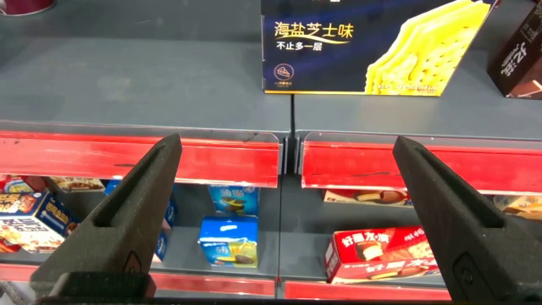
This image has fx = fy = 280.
Less than 130 mm between the lens and the red edge strip at (203, 161)?
Options: Yes | No
No
Less than 500 mm between the lens and the cracker box at (373, 47)?
Options: No | Yes
Yes
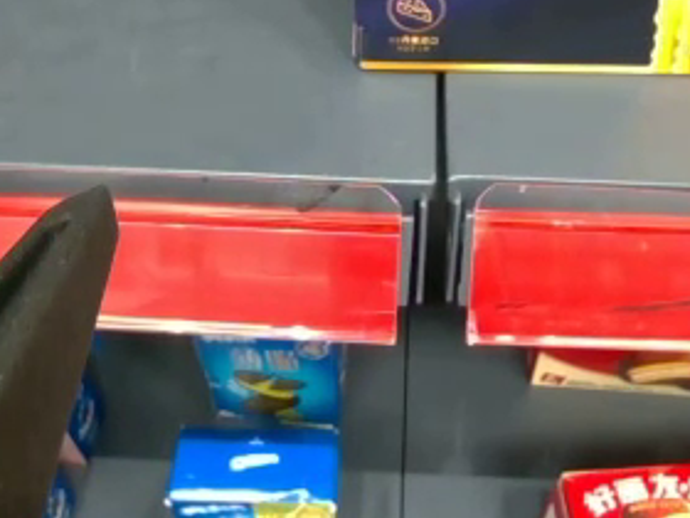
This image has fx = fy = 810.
Less than 100 mm between the lens and the red price rails at (205, 255)?
Options: No | Yes
No
Less than 200 mm between the lens and the surface at (673, 23)?
Options: No | Yes
No
